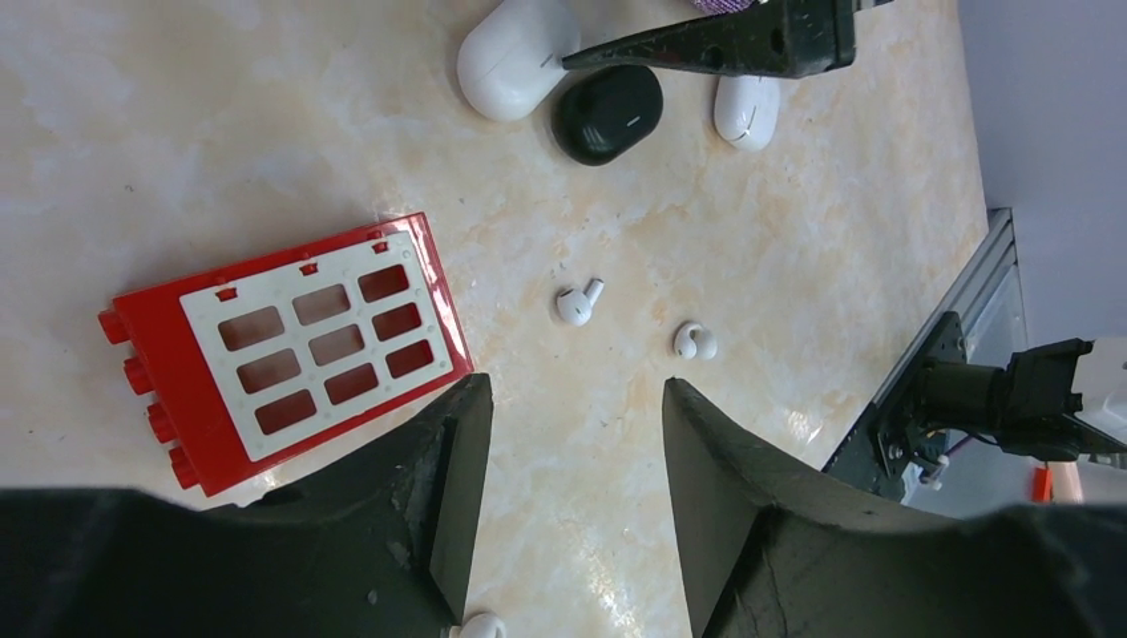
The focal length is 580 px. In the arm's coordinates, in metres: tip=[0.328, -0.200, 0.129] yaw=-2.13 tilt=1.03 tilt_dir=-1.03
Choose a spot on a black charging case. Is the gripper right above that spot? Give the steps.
Black charging case: at (608, 109)
Going straight down, the gripper lands at: (443, 370)
Error right in the picture ~ 0.086 m
Error up in the picture ~ 0.119 m
Picture right, in the arm's axes = (cos(yaw), sin(yaw)) = (cos(-2.13), sin(-2.13)) = (-0.531, -0.848)
Picture up, in the arm's axes = (-sin(yaw), cos(yaw)) = (0.848, -0.531)
Move = error right * picture right + error up * picture up = 0.086 * (-0.531, -0.848) + 0.119 * (0.848, -0.531) = (0.055, -0.136) m
New position = tip + move = (0.328, -0.200) + (0.055, -0.136) = (0.383, -0.336) m
Distance to move = sqrt(0.055**2 + (-0.136)**2) = 0.147 m
Lined up (within 0.02 m)? 0.147 >= 0.02, so no
